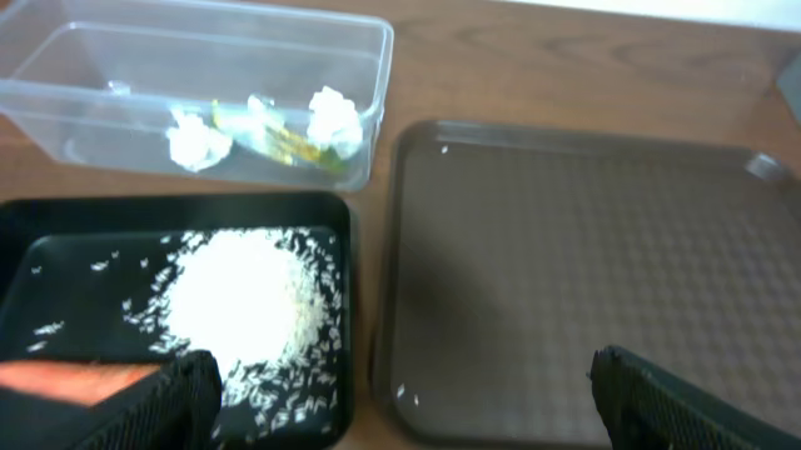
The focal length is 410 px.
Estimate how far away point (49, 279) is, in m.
0.312
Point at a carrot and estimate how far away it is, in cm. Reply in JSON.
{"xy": [68, 381], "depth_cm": 25.8}
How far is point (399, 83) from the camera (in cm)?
46.6
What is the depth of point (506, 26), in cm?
54.1
